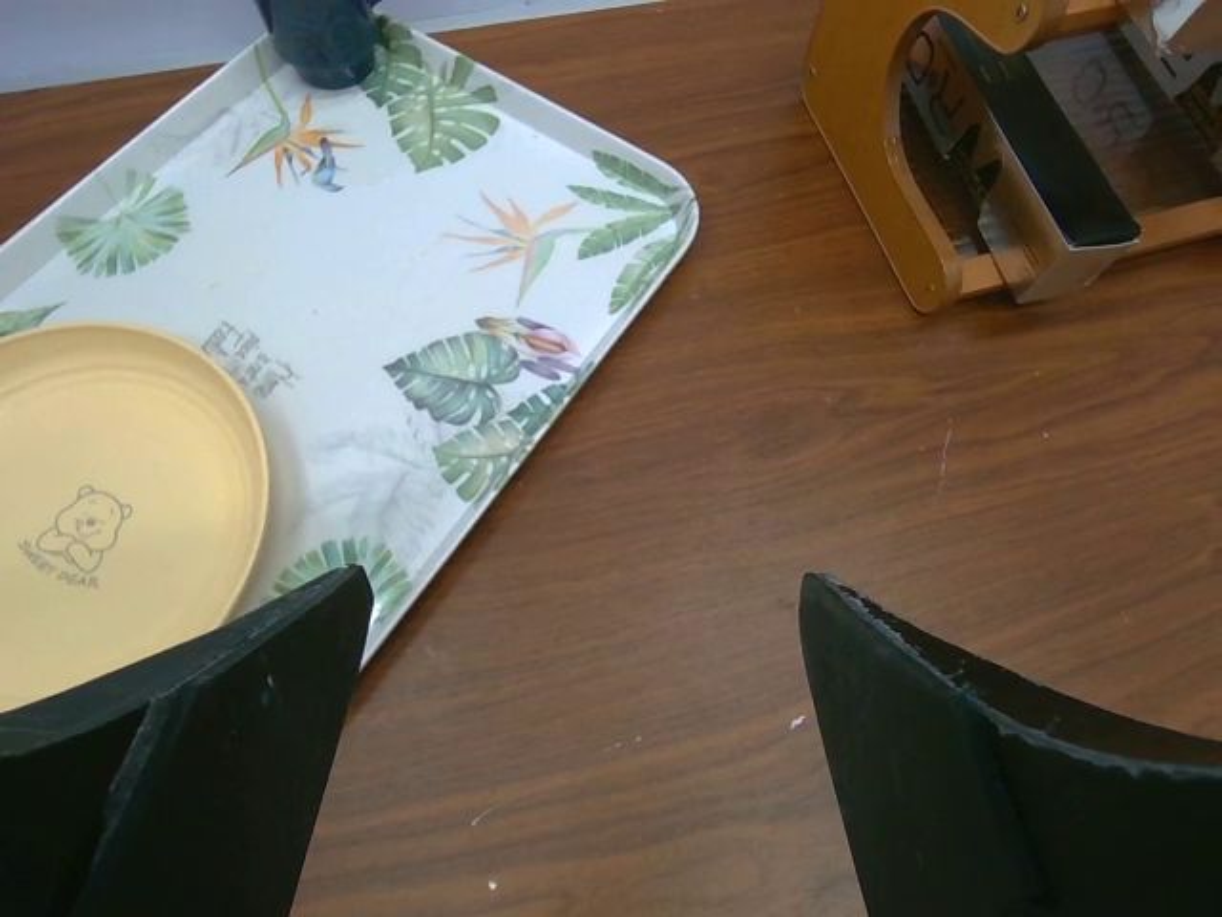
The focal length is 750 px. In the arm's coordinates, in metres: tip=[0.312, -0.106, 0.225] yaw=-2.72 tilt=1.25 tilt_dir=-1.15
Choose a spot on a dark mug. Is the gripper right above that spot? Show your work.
Dark mug: pixel (325, 37)
Where the gripper would land: (596, 699)
Error right in the picture ≈ -0.163 m
Error up in the picture ≈ 0.369 m
Picture right, in the arm's axes = (cos(yaw), sin(yaw)) = (cos(-2.72), sin(-2.72)) = (-0.912, -0.409)
Picture up, in the arm's axes = (-sin(yaw), cos(yaw)) = (0.409, -0.912)
Move = error right × picture right + error up × picture up = -0.163 × (-0.912, -0.409) + 0.369 × (0.409, -0.912) = (0.300, -0.270) m
New position = tip + move = (0.312, -0.106) + (0.300, -0.270) = (0.612, -0.376) m
Distance to move = √(0.300² + (-0.270)²) = 0.404 m
Lined up (within 0.02 m)? 0.404 ≥ 0.02, so no
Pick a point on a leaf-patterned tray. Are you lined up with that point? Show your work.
Leaf-patterned tray: pixel (413, 253)
Where the gripper would land: (596, 699)
Error right in the picture ≈ -0.106 m
Error up in the picture ≈ 0.240 m
Picture right, in the arm's axes = (cos(yaw), sin(yaw)) = (cos(-2.72), sin(-2.72)) = (-0.912, -0.409)
Picture up, in the arm's axes = (-sin(yaw), cos(yaw)) = (0.409, -0.912)
Move = error right × picture right + error up × picture up = -0.106 × (-0.912, -0.409) + 0.240 × (0.409, -0.912) = (0.195, -0.176) m
New position = tip + move = (0.312, -0.106) + (0.195, -0.176) = (0.507, -0.282) m
Distance to move = √(0.195² + (-0.176)²) = 0.263 m
Lined up (within 0.02 m)? 0.263 ≥ 0.02, so no
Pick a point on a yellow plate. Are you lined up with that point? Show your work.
Yellow plate: pixel (134, 453)
Where the gripper would land: (596, 699)
Error right in the picture ≈ -0.229 m
Error up in the picture ≈ 0.113 m
Picture right, in the arm's axes = (cos(yaw), sin(yaw)) = (cos(-2.72), sin(-2.72)) = (-0.912, -0.409)
Picture up, in the arm's axes = (-sin(yaw), cos(yaw)) = (0.409, -0.912)
Move = error right × picture right + error up × picture up = -0.229 × (-0.912, -0.409) + 0.113 × (0.409, -0.912) = (0.255, -0.009) m
New position = tip + move = (0.312, -0.106) + (0.255, -0.009) = (0.567, -0.115) m
Distance to move = √(0.255² + (-0.009)²) = 0.255 m
Lined up (within 0.02 m)? 0.255 ≥ 0.02, so no
